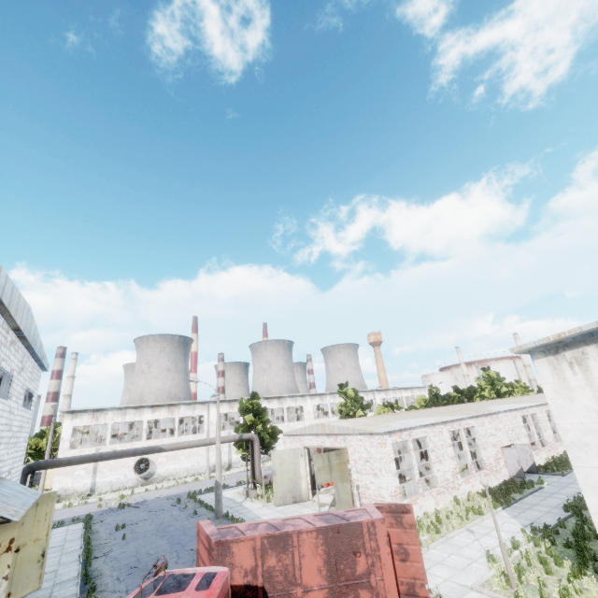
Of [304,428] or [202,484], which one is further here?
[202,484]

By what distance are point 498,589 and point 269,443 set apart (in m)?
22.8

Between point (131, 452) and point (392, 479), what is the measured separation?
63.8 feet

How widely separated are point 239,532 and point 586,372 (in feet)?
42.7

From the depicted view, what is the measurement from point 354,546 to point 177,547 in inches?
552

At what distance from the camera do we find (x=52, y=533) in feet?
75.1

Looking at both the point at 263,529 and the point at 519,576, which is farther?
the point at 519,576

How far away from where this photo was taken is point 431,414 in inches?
1032

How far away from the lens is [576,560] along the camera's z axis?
473 inches

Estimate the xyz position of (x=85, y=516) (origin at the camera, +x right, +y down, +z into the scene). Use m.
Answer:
(-18.28, 18.60, 25.59)

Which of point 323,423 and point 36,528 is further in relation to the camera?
point 323,423

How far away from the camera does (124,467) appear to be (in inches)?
1492

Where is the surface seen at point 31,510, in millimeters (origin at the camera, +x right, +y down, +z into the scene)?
(-12387, 9793, 13836)

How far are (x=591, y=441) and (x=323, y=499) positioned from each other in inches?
764

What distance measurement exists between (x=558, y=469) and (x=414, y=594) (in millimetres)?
23171

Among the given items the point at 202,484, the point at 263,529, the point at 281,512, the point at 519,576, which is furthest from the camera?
the point at 202,484

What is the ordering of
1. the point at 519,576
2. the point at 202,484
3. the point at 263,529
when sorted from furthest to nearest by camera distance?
the point at 202,484, the point at 519,576, the point at 263,529

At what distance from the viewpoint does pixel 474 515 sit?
17641 mm

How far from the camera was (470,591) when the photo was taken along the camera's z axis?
35.4ft

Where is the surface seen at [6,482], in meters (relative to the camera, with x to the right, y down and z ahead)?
(-12.38, 7.76, 12.64)

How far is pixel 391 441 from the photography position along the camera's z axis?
1897cm

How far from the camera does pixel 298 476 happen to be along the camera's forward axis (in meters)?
24.5

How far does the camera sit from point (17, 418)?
49.6 feet
